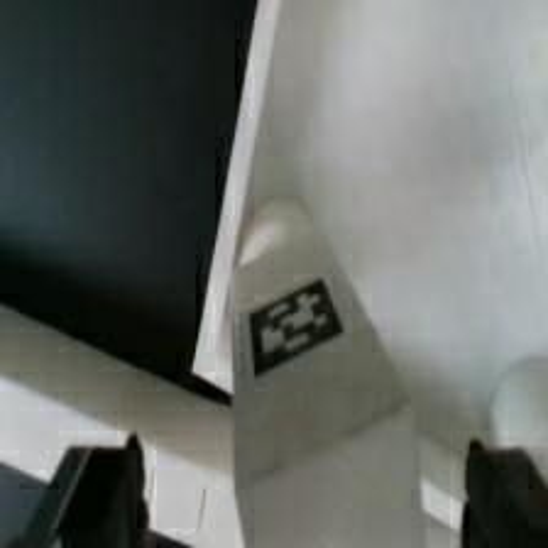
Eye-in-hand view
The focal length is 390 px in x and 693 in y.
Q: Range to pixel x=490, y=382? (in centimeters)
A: 17.0
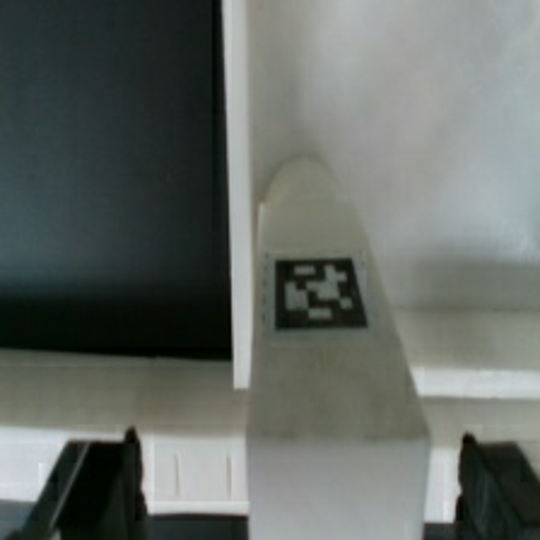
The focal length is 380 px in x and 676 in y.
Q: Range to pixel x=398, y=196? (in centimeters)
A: 14.9
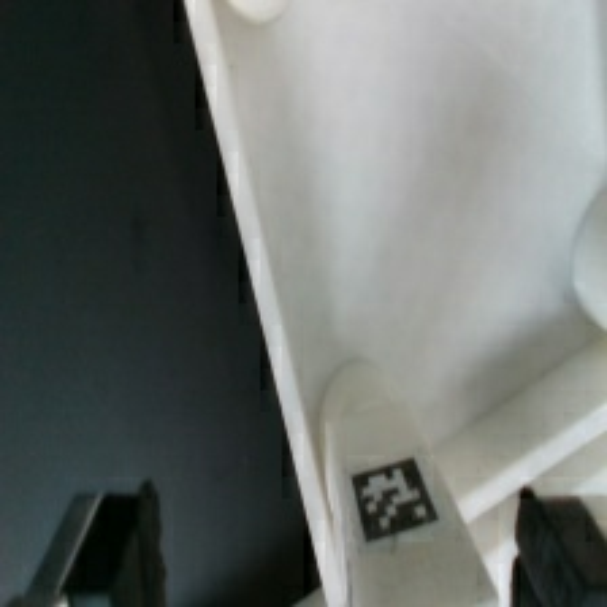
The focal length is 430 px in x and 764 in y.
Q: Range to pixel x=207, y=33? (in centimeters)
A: 12.8
